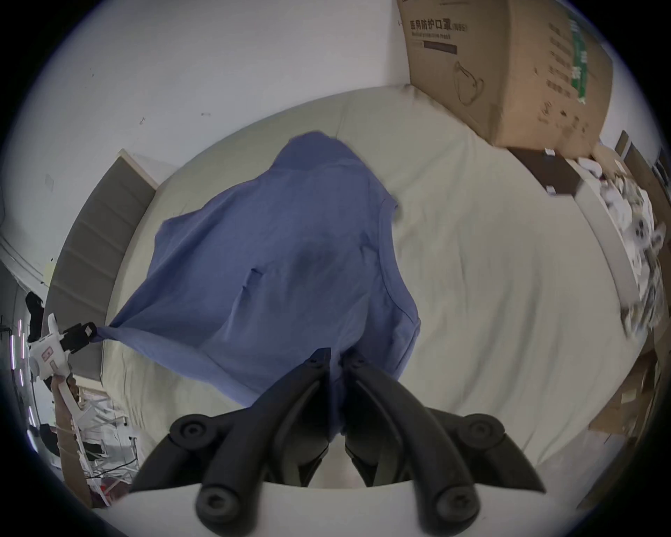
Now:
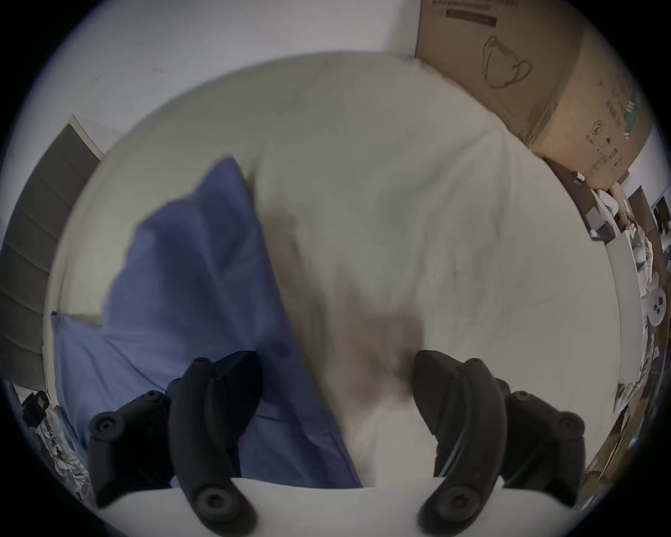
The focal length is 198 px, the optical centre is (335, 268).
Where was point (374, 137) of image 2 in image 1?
[387, 163]
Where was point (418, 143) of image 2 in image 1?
[409, 162]
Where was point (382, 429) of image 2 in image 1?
[405, 266]
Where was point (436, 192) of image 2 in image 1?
[417, 183]
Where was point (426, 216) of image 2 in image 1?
[412, 193]
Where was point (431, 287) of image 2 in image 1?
[415, 216]
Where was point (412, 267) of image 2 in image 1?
[407, 211]
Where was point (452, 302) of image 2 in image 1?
[425, 220]
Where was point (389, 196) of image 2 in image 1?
[396, 188]
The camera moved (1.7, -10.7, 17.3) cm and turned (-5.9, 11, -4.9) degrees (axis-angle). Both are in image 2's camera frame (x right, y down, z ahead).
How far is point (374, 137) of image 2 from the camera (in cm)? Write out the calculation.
Same point in image 1: (387, 163)
Lens distortion: too large to triangulate
Estimated depth: about 15.5 cm
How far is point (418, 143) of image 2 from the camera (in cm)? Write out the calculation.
Same point in image 1: (409, 162)
Lens distortion: too large to triangulate
Estimated depth: about 15.1 cm
